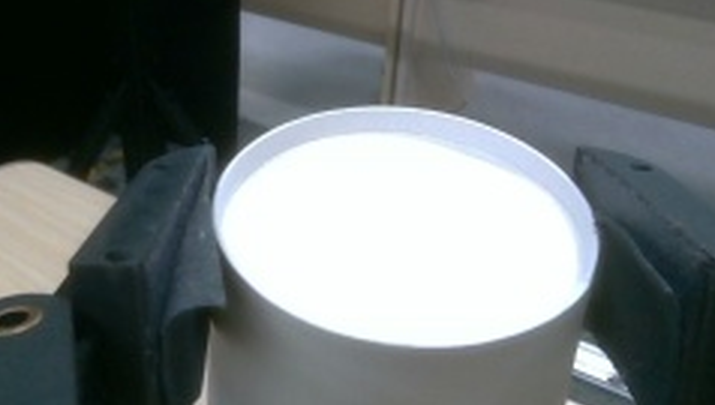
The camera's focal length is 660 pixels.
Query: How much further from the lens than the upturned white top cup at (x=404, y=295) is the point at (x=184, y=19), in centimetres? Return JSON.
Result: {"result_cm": 133.2}
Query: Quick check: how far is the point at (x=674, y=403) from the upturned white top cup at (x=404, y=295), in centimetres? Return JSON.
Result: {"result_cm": 3.2}
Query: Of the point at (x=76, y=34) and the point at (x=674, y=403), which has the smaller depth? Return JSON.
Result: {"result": "point at (x=674, y=403)"}
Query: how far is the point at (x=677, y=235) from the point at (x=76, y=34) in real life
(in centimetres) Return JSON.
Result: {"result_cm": 144.5}
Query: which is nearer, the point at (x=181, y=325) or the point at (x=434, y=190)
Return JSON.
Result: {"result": "point at (x=181, y=325)"}
